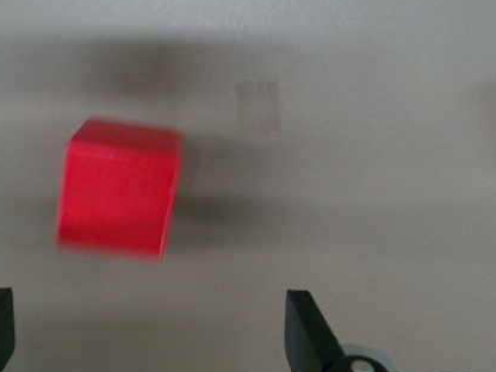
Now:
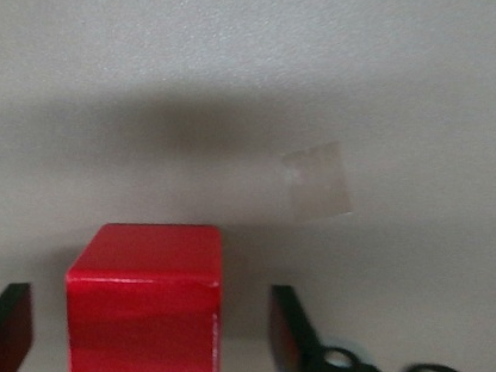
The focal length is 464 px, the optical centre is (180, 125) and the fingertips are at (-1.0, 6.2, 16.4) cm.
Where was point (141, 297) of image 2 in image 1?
[122, 161]
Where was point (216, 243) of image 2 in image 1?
[177, 140]
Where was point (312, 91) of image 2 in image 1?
[267, 38]
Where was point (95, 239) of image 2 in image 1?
[83, 126]
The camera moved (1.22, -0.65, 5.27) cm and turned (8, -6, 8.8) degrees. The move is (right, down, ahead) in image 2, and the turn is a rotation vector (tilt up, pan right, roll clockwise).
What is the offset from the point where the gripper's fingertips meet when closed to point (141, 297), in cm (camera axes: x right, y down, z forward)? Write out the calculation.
Same point in image 1: (122, 161)
Lens distortion: small
Corrected for the turn = (122, 161) rotated by (-8, 6, -8.8) degrees = (181, 232)
Disparity in y = 232 - 297 = -65 px
Pixels from centre = 232 - 125 = 107 px
Depth = (focal length * move down - pixels from centre * move ahead) / disparity = (464 * (-0.65) - 107 * 5.27) / (-65) = (-301.6 - 563.89) / (-65) = -865.49 / (-65) = 13.3 cm
Right of the camera = (x - centre x) * depth / focal length = (141 - 180) * 13.3 / 464 = -1.1 cm
Down from the camera = (y - centre y) * depth / focal length = (297 - 125) * 13.3 / 464 = 4.9 cm
From the fingertips = (right, down, depth) - fingertips = (-1.1, 4.9, 13.3) - (-1.0, 6.2, 16.4) = (-0.1, -1.3, -3.1) cm
Between the fingers? maybe
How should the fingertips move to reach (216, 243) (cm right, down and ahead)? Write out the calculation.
Same point in image 1: (177, 140)
Lens distortion: small
Corrected for the turn = (177, 140) rotated by (-8, 6, -8.8) degrees = (233, 202)
Disparity in y = 202 - 243 = -41 px
Pixels from centre = 202 - 125 = 77 px
Depth = (focal length * move down - pixels from centre * move ahead) / disparity = (464 * (-0.65) - 77 * 5.27) / (-41) = (-301.6 - 405.79) / (-41) = -707.39 / (-41) = 17.3 cm
Right of the camera = (x - centre x) * depth / focal length = (216 - 180) * 17.3 / 464 = 1.3 cm
Down from the camera = (y - centre y) * depth / focal length = (243 - 125) * 17.3 / 464 = 4.4 cm
From the fingertips = (right, down, depth) - fingertips = (1.3, 4.4, 17.3) - (-1.0, 6.2, 16.4) = (2.3, -1.8, 0.9) cm
Between the fingers? maybe
